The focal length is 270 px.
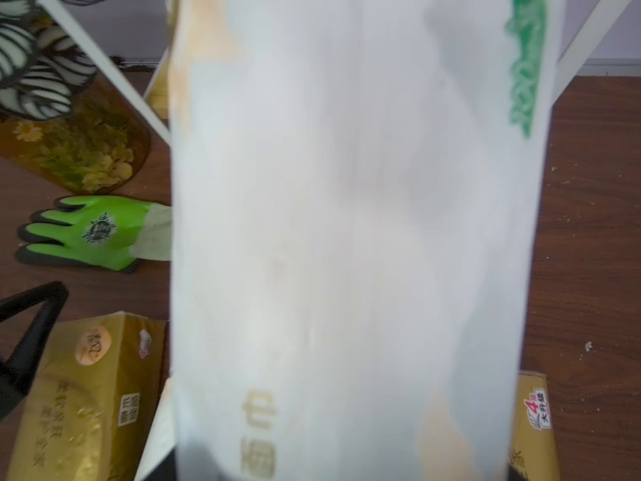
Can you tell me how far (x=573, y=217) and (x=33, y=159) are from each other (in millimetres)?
649

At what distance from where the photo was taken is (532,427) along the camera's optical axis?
7.71 inches

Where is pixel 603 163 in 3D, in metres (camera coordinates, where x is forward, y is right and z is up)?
(0.354, 0.369, 0.093)

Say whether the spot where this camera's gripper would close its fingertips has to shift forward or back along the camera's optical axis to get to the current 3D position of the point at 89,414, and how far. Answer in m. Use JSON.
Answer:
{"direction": "forward", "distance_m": 0.135}

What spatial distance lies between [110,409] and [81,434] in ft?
0.09

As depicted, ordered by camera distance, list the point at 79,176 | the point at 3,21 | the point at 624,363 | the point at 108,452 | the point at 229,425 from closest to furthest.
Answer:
1. the point at 229,425
2. the point at 3,21
3. the point at 108,452
4. the point at 624,363
5. the point at 79,176

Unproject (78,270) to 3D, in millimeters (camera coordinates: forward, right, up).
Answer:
(369, -335, -38)

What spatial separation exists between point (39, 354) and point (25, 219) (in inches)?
13.13

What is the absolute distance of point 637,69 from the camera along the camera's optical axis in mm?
404

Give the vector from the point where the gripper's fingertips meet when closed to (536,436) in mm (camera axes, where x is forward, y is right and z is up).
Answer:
(99, 150, -80)

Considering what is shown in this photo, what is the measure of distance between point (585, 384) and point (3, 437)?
62.3 cm

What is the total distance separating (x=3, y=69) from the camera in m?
0.19

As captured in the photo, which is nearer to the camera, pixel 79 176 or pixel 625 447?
pixel 625 447

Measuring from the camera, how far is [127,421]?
0.796 ft

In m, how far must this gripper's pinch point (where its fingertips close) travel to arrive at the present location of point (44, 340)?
0.26

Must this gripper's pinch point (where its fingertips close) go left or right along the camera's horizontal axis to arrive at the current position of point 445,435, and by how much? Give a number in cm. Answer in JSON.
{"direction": "right", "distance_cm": 1.9}

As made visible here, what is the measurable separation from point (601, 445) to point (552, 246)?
0.607 ft

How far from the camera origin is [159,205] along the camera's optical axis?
0.37 meters

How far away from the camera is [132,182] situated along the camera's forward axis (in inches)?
16.41

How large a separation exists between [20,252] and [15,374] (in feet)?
0.92

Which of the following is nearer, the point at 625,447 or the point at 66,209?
the point at 625,447

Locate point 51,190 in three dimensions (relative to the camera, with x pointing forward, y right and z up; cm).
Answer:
(42.9, -43.3, 7.5)

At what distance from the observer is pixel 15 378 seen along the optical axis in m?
0.19

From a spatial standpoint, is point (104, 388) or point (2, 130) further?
point (2, 130)

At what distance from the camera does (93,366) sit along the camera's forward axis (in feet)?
0.79

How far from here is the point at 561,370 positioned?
0.27m

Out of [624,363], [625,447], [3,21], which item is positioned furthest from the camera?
[624,363]
